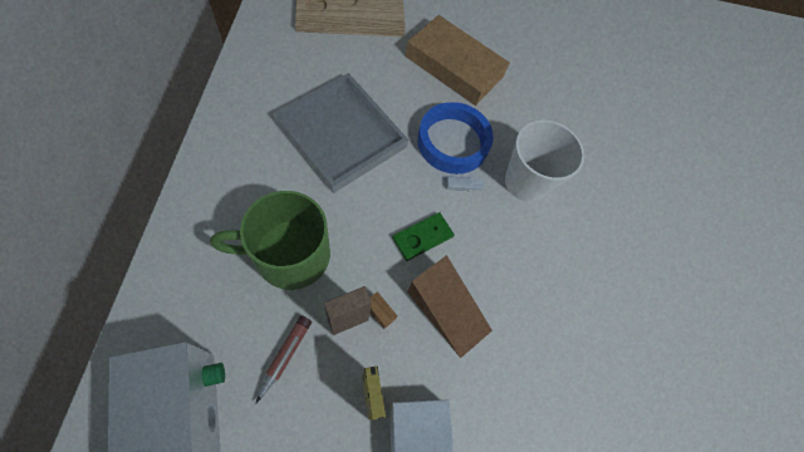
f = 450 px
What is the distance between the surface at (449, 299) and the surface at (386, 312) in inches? 3
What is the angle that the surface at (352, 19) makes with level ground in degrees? 0
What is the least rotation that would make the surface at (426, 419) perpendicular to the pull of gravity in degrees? 0
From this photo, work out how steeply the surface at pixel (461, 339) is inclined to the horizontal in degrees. 26
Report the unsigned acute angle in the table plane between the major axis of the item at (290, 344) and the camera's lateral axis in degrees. 64
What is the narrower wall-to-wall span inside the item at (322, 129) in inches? 4
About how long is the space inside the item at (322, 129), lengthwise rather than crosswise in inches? 5
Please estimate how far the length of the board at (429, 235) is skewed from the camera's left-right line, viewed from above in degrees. 30
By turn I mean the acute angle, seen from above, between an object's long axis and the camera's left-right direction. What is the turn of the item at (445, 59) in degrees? 39
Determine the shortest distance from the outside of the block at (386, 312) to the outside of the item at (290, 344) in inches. 2
